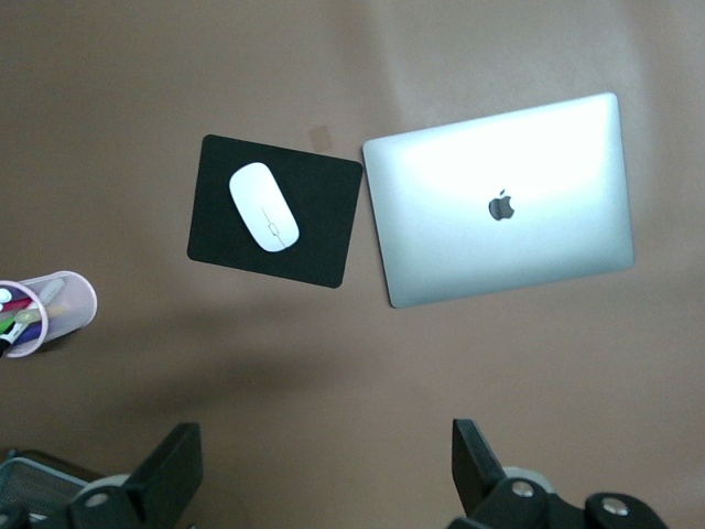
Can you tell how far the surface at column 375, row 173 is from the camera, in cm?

Approximately 52.0 centimeters.

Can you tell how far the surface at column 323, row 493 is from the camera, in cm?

Approximately 59.0 centimeters.

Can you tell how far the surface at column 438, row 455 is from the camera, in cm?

Approximately 57.2 centimeters.

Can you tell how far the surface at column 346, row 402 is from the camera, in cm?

Approximately 56.9 centimeters.

